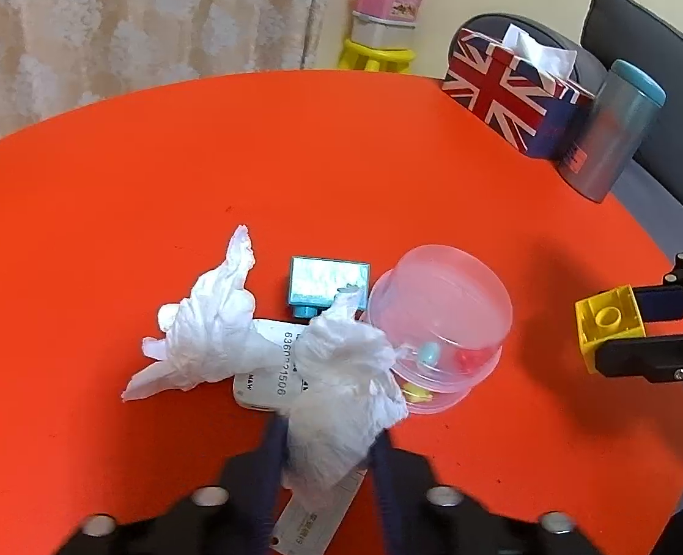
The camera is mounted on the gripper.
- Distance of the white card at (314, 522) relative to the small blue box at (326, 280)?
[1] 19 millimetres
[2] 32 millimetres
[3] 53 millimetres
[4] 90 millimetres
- [4]
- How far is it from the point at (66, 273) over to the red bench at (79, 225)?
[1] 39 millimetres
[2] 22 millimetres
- [1]
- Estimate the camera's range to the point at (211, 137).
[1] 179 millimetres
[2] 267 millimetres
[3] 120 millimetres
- [2]
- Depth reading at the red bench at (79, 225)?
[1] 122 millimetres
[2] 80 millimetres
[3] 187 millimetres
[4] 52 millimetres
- [3]
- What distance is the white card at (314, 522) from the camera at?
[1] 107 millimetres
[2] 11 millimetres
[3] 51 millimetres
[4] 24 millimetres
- [1]
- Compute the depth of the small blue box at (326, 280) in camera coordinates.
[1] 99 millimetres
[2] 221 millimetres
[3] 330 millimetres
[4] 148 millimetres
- [4]
